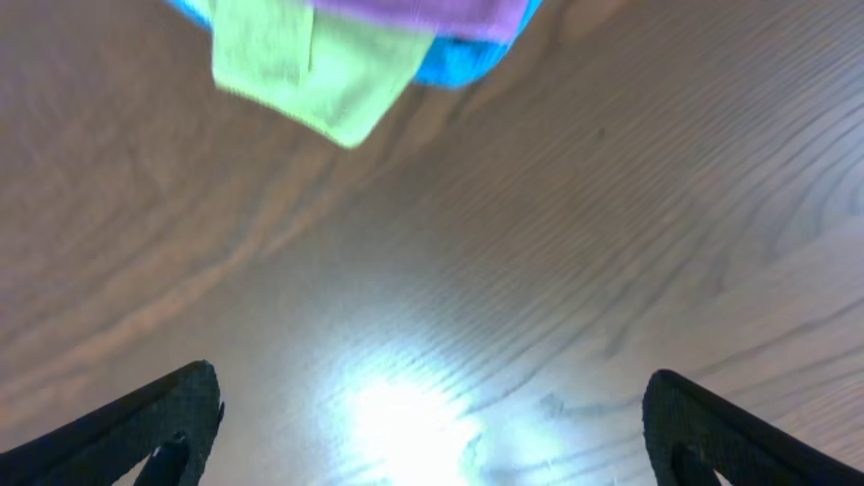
- approach-axis distance from the fingertips to the lime-green cloth at pixel (365, 56): 17.8 cm.
- left or right from the fingertips to the lime-green cloth at pixel (365, 56): Left.
